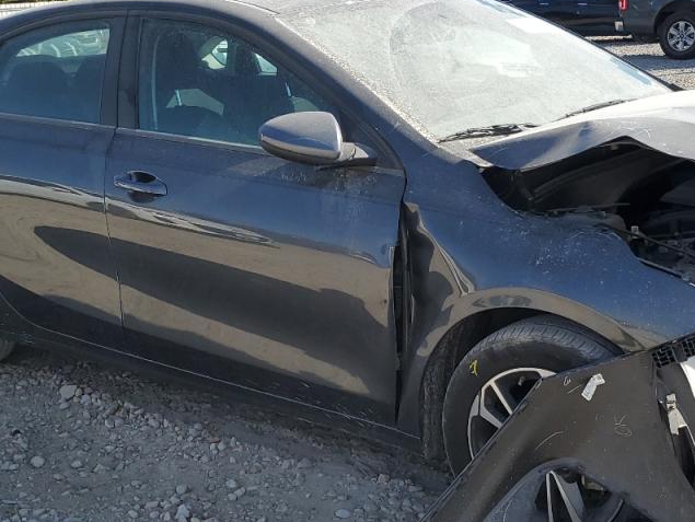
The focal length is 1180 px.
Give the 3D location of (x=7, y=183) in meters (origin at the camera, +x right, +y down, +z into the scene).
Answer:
(-1.39, -0.32, 4.87)

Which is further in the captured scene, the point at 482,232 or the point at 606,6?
the point at 606,6

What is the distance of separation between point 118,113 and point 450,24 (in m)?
1.32

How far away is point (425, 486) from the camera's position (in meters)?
4.17

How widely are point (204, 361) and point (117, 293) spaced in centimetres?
48

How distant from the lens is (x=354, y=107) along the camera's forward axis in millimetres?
3909

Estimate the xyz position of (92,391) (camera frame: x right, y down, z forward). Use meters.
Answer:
(-1.13, 0.58, 5.21)

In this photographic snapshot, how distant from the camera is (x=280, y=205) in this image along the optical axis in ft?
13.1

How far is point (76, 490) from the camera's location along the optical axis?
4.38 meters

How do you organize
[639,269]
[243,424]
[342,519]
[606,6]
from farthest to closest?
[606,6]
[243,424]
[342,519]
[639,269]

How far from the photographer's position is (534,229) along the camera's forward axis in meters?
3.54

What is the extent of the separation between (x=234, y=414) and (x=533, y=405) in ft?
6.15

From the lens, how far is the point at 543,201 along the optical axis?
3591 millimetres

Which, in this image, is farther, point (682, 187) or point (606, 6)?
point (606, 6)

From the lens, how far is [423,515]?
13.0 ft

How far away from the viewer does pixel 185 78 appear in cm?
443

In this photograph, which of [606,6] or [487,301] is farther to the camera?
[606,6]

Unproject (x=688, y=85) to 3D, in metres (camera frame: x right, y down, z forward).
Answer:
(4.16, -2.13, 14.39)

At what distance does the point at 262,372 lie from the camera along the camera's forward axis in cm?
418

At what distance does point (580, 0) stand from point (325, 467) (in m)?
19.2

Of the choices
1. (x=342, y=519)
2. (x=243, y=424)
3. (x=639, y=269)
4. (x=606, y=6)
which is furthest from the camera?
(x=606, y=6)

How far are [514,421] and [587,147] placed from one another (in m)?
0.82

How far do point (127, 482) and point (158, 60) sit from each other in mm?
1596
